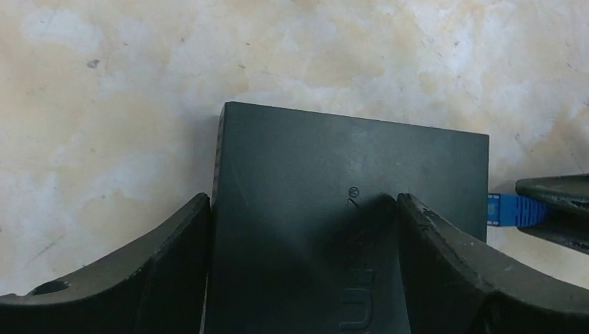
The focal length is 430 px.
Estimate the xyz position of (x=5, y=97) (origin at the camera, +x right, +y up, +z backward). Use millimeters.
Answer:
(-99, 24, -149)

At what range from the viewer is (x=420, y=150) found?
0.500 ft

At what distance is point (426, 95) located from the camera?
0.185m

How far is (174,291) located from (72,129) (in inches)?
3.34

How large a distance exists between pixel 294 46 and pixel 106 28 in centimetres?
7.0

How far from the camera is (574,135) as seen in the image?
201 millimetres

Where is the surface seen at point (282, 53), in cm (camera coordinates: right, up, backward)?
(-0.5, 4.5, -17.1)

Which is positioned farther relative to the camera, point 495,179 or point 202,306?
point 495,179

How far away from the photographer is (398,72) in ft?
0.598

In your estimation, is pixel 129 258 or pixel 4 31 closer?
pixel 129 258

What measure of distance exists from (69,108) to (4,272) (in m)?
0.058

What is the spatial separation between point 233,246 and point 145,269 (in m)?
0.052

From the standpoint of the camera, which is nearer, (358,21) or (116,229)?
(116,229)

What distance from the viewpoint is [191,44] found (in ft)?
0.537

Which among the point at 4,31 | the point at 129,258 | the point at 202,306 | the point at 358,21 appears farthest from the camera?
the point at 358,21

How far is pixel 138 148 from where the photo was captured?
0.158 metres

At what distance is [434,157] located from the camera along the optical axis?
0.154 meters

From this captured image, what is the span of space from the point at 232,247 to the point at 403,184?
0.062 m

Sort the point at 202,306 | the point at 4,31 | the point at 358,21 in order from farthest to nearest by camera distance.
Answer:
1. the point at 358,21
2. the point at 4,31
3. the point at 202,306

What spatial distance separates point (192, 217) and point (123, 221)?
0.048 metres

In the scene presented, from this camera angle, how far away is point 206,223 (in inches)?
5.09

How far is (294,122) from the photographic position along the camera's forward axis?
0.469ft

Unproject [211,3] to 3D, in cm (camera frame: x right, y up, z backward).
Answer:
(-3.2, 6.4, -16.6)
